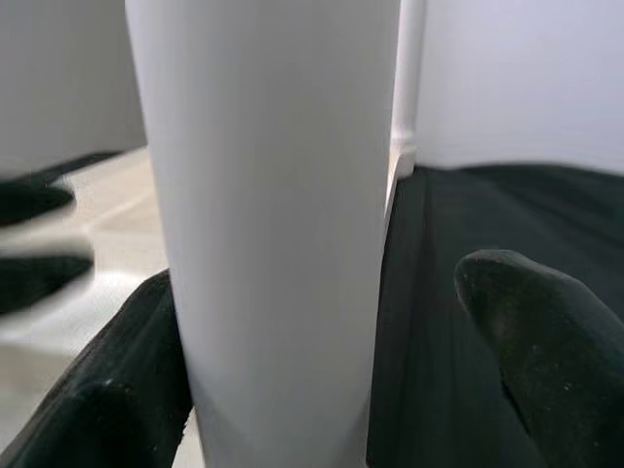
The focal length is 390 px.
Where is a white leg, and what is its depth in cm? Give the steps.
Position in the image: (276, 365)
Edge pixels: (165, 234), (381, 234)
Size in pixels = 381 − 165 = 216 px
Physical size ≈ 3.4 cm
Distance = focal length × physical size ÷ size in pixels = 390 × 3.4 ÷ 216 = 6.1 cm
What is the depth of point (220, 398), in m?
0.065
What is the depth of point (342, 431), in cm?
7.0
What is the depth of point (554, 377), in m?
0.064
